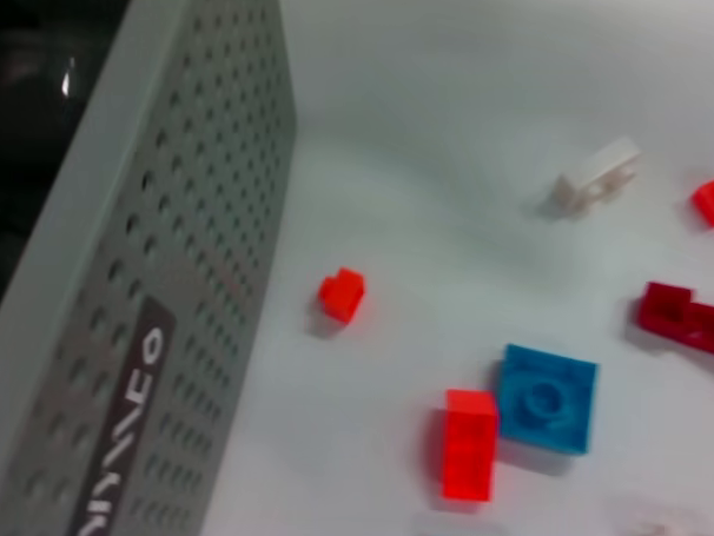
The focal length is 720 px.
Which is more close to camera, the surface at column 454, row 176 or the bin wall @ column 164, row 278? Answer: The bin wall @ column 164, row 278
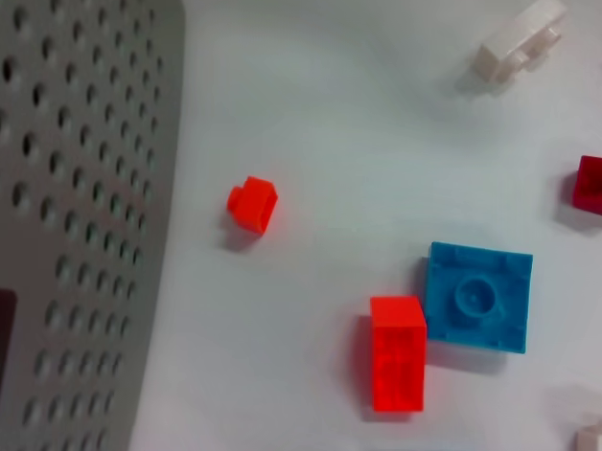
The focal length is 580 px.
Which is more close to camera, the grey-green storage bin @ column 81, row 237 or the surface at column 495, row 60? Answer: The grey-green storage bin @ column 81, row 237
